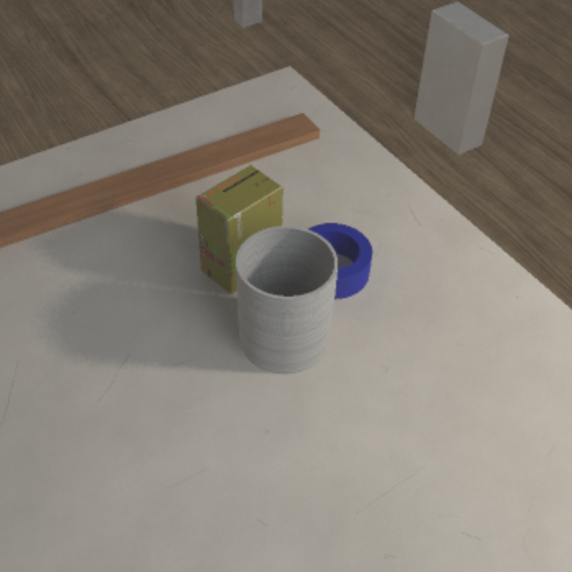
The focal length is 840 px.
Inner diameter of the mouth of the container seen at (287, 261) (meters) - 0.050 m
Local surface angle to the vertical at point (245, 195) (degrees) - 89 degrees
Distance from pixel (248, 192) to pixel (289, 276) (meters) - 0.053 m
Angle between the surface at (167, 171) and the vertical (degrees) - 89 degrees
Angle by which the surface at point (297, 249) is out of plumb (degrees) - 0 degrees
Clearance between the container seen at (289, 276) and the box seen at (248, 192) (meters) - 0.019 m
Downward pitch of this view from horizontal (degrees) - 47 degrees
